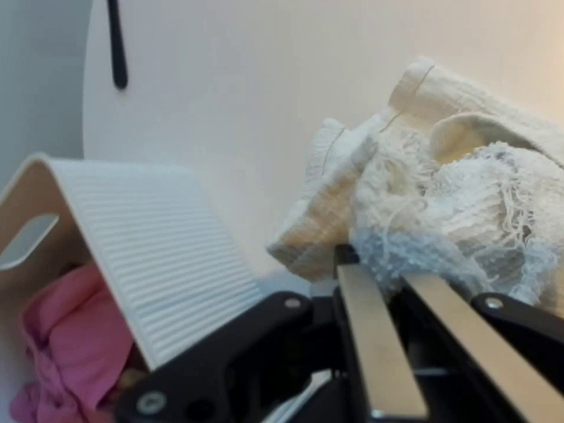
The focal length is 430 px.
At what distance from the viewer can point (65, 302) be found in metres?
0.402

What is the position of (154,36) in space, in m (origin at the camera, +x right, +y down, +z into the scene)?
(-0.138, -0.189, 0.469)

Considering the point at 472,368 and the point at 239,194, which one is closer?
the point at 472,368

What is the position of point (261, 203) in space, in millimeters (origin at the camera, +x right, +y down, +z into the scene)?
(-20, -8, 416)

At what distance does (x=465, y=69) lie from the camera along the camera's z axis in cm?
31.3

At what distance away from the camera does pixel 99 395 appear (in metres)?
0.363

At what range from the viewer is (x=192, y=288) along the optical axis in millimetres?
336

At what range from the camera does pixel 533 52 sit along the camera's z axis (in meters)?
0.290

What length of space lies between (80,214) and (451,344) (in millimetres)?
262

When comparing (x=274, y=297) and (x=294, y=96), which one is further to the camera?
(x=294, y=96)

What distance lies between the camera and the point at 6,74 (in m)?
0.608

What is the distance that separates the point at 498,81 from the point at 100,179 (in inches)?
11.74

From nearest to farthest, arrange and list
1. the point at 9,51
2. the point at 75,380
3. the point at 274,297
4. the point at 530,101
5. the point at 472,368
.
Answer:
the point at 472,368 < the point at 274,297 < the point at 530,101 < the point at 75,380 < the point at 9,51

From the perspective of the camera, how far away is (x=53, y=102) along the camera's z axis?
25.76 inches

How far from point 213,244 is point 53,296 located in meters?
0.160

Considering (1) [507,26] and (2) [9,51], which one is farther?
(2) [9,51]

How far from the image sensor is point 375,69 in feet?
1.142

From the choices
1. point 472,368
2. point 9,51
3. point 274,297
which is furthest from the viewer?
point 9,51

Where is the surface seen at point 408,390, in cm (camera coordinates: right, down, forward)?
(2.2, 3.2, 7.6)

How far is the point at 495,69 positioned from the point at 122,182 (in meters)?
0.292

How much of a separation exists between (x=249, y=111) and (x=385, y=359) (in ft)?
1.160

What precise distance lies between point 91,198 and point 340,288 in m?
0.241

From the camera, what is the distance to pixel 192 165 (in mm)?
455
